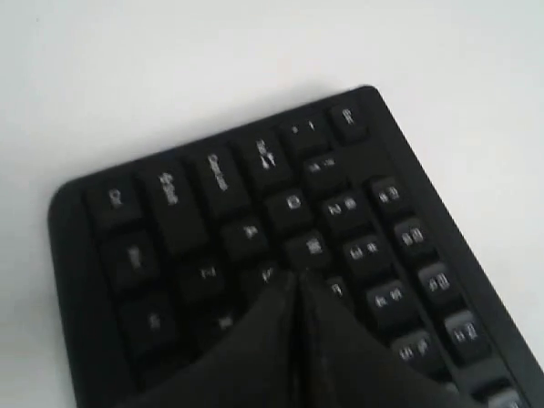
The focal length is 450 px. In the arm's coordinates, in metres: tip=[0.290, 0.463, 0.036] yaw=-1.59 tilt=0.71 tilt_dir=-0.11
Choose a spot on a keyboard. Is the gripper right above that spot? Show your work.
Keyboard: at (169, 240)
Spot straight below the gripper: (281, 337)
Gap right in the picture ~ -0.042 m
Gap up in the picture ~ 0.031 m
Picture right, in the arm's axes = (cos(yaw), sin(yaw)) = (cos(-1.59), sin(-1.59)) = (-0.019, -1.000)
Picture up, in the arm's axes = (-sin(yaw), cos(yaw)) = (1.000, -0.019)
Move = gap right * picture right + gap up * picture up = -0.042 * (-0.019, -1.000) + 0.031 * (1.000, -0.019) = (0.032, 0.041) m
Goal = tip + move = (0.290, 0.463) + (0.032, 0.041) = (0.322, 0.504) m
Distance to move = sqrt(0.032**2 + 0.041**2) = 0.052 m
Lined up (within 0.02 m)? 0.052 >= 0.02, so no
